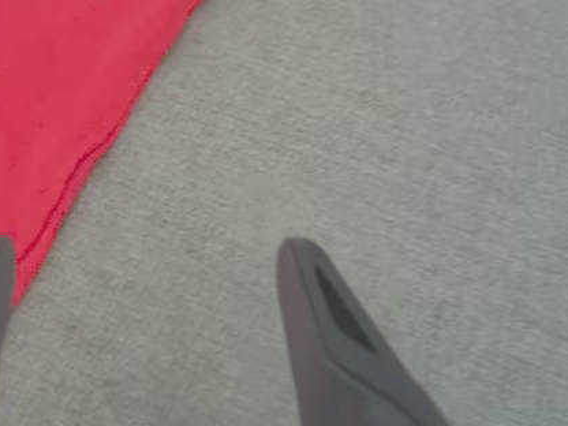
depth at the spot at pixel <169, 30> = 261 millimetres.
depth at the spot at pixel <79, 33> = 255 millimetres.
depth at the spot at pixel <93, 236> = 210 millimetres.
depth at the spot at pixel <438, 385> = 205 millimetres.
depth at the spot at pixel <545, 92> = 277 millimetres.
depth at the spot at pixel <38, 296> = 198 millimetres.
